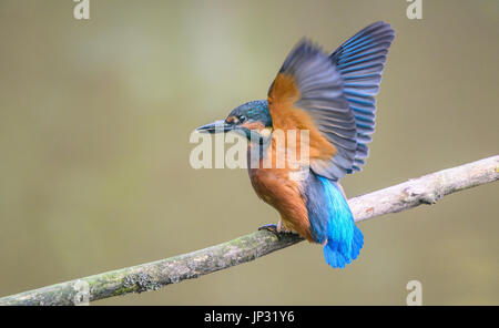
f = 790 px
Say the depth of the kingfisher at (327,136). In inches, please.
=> 24.0 inches.
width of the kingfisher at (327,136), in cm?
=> 13.5 centimetres.
